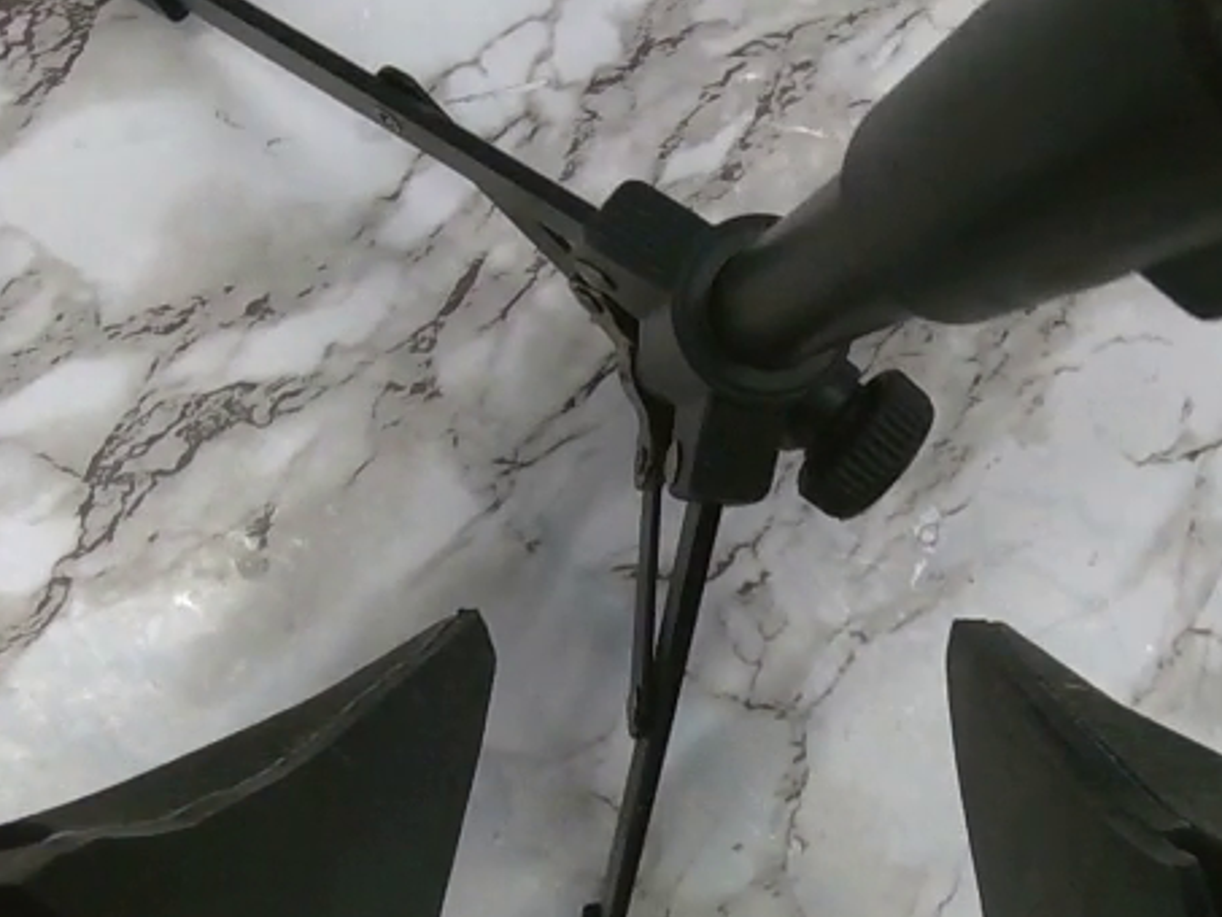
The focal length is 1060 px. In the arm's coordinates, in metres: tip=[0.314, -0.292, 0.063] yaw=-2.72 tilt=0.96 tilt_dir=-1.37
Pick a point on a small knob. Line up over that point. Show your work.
Small knob: pixel (875, 435)
Spot straight below the gripper: (715, 647)
Gap right in the picture ≈ 0.015 m
Gap up in the picture ≈ 0.028 m
Picture right, in the arm's axes = (cos(yaw), sin(yaw)) = (cos(-2.72), sin(-2.72)) = (-0.912, -0.409)
Picture up, in the arm's axes = (-sin(yaw), cos(yaw)) = (0.409, -0.912)
Move = gap right · picture right + gap up · picture up = 0.015 · (-0.912, -0.409) + 0.028 · (0.409, -0.912) = (-0.002, -0.032) m
Target = tip + move = (0.314, -0.292) + (-0.002, -0.032) = (0.312, -0.324) m
Length of the move = √((-0.002)² + (-0.032)²) = 0.032 m
Lined up to begin with (within 0.02 m)? 0.032 ≥ 0.02, so no
